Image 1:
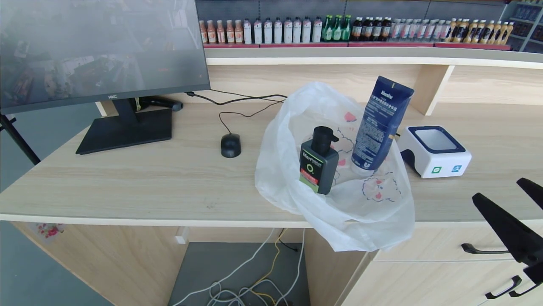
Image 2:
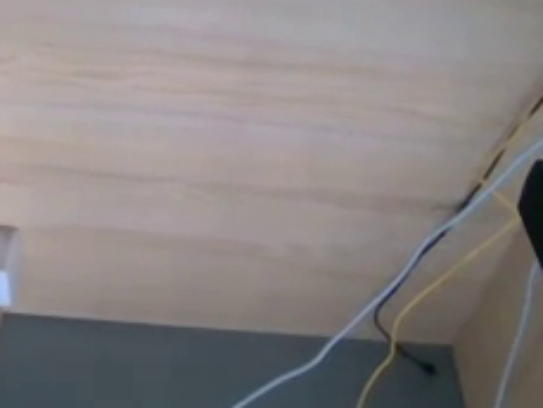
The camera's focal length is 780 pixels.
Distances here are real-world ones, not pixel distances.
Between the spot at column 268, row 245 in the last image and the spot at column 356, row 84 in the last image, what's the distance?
The distance separating the spot at column 268, row 245 in the last image and the spot at column 356, row 84 in the last image is roughly 28.5 centimeters.
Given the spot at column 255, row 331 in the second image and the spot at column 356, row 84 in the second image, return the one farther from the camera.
Between the spot at column 255, row 331 in the second image and the spot at column 356, row 84 in the second image, the object deeper in the scene is the spot at column 255, row 331 in the second image.
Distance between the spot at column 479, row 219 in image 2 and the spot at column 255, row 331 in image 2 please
Between the spot at column 479, row 219 in image 2 and the spot at column 255, row 331 in image 2, the distance is 38.3 centimeters.
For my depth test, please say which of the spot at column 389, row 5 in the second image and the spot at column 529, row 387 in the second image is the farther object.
Between the spot at column 389, row 5 in the second image and the spot at column 529, row 387 in the second image, the one lying at greater depth is the spot at column 529, row 387 in the second image.
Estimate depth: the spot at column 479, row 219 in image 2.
The distance between the lens and the spot at column 479, row 219 in image 2 is 110.6 centimeters.
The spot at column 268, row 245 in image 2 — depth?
The spot at column 268, row 245 in image 2 has a depth from the camera of 112.1 centimeters.
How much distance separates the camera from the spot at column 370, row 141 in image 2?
Seen from the camera, the spot at column 370, row 141 in image 2 lies at a depth of 100.2 centimeters.
